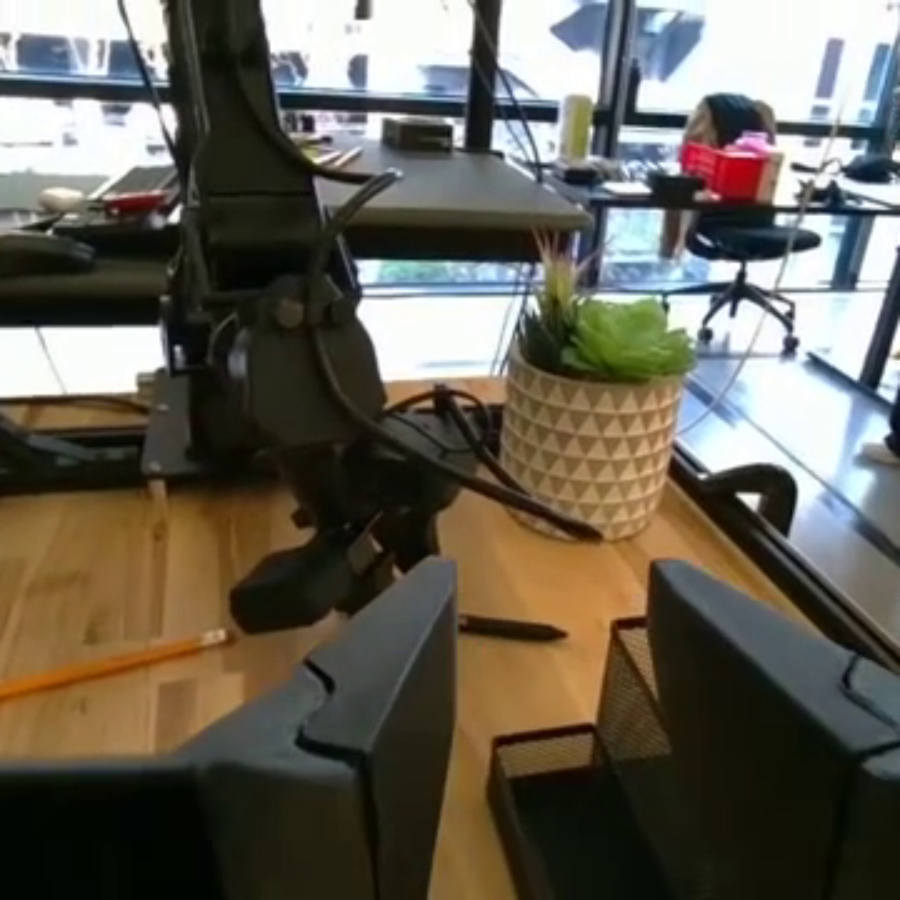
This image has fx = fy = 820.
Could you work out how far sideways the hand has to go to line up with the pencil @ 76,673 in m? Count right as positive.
-0.234
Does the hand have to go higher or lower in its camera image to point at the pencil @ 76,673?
down
